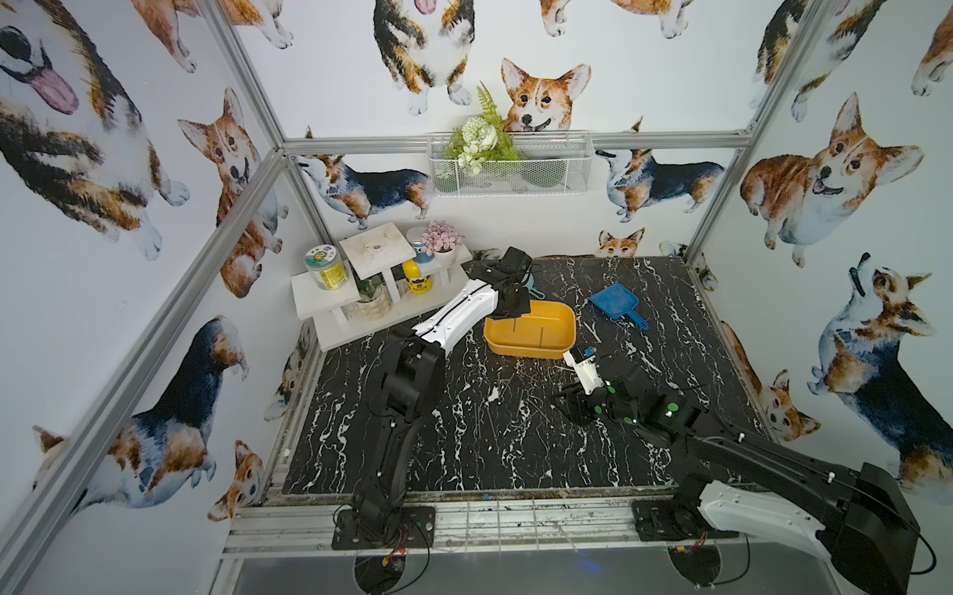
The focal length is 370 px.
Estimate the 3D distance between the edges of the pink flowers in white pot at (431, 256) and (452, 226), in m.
0.094
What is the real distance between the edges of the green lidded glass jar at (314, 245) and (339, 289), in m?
0.125
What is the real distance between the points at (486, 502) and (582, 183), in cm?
79.5
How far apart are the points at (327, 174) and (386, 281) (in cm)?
33.2
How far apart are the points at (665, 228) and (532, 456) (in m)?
0.823
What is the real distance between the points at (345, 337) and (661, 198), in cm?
100.3
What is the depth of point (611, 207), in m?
1.125
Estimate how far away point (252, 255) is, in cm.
83.3
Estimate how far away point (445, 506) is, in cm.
78.5
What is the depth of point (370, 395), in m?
0.942
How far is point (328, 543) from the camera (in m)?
0.737
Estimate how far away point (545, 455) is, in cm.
84.4
